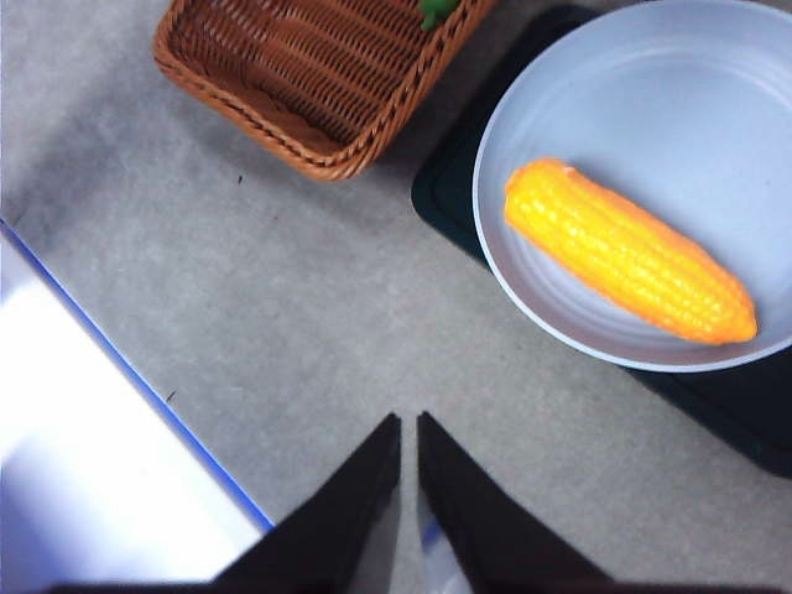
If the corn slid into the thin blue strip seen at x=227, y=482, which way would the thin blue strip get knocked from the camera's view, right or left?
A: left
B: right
A

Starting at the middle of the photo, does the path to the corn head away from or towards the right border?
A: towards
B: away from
A

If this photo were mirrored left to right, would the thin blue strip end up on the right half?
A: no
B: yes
B

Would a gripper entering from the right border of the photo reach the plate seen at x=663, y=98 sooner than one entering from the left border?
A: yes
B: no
A

